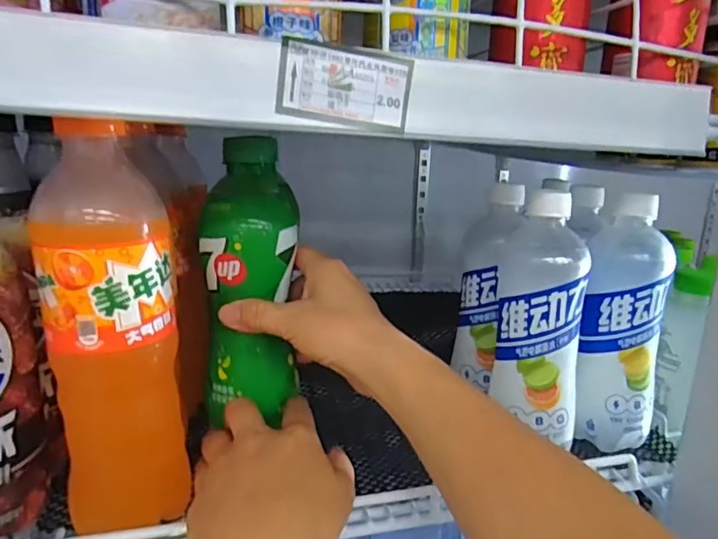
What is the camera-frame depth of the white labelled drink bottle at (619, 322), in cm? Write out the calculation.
Edge pixels: (638, 193), (612, 453)
Actual size across the line of sight: about 21.1 cm
Apparent size = sqrt((638 - 612)^2 + (453 - 193)^2) = 261 px
Focal length: about 530 px
Depth = focal length * actual size / apparent size = 530 * 21.1 / 261 = 42.8 cm
